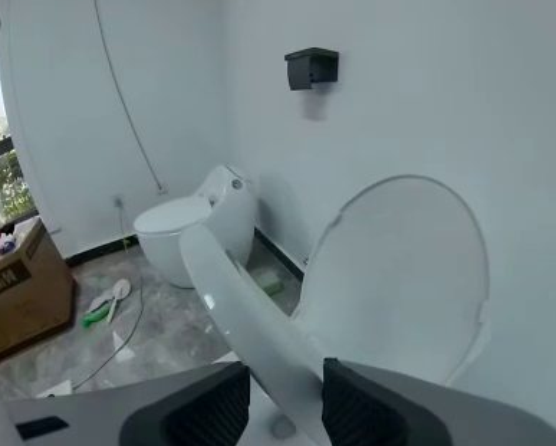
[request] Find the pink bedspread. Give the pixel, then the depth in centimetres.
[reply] This image doesn't seem to have a pink bedspread in it.
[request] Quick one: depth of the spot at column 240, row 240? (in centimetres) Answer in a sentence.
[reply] The spot at column 240, row 240 sits about 112.6 cm away.
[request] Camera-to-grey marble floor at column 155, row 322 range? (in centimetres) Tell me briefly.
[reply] Close to 95.1 cm.
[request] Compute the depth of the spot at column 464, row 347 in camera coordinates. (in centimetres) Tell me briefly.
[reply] Depth: 20.3 cm.
